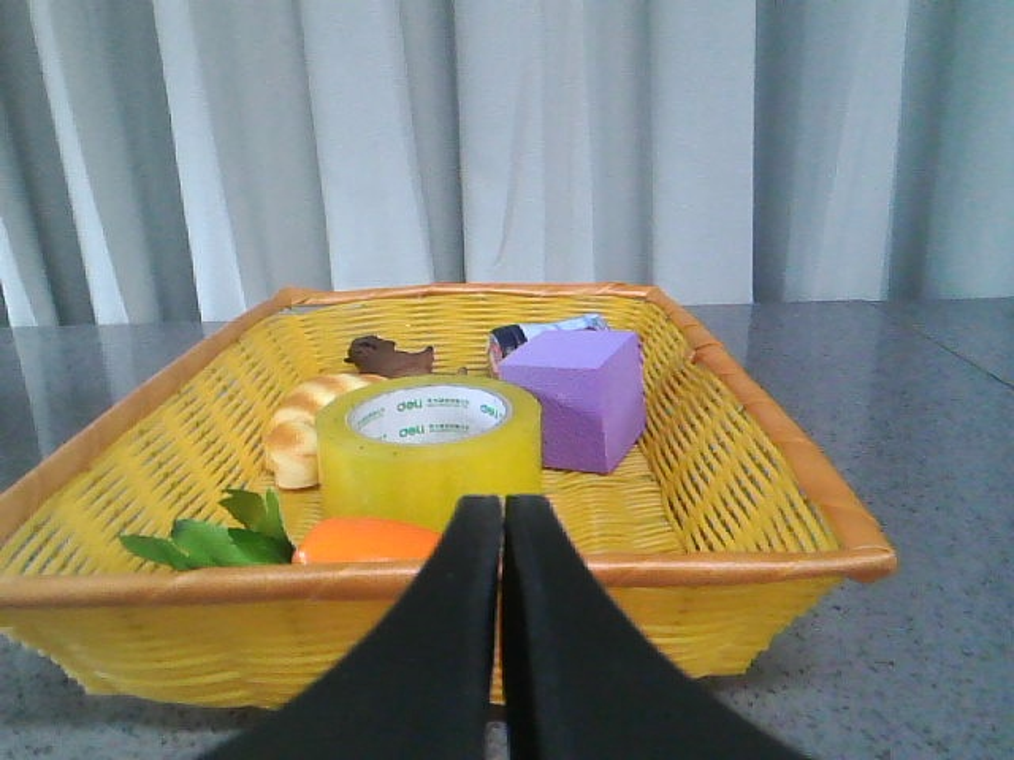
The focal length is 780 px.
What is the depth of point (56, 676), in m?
0.29
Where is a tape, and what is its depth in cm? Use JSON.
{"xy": [446, 447], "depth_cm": 32.9}
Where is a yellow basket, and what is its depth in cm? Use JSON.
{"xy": [726, 523], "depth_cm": 31.0}
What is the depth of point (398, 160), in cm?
67.3
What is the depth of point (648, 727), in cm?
6.1
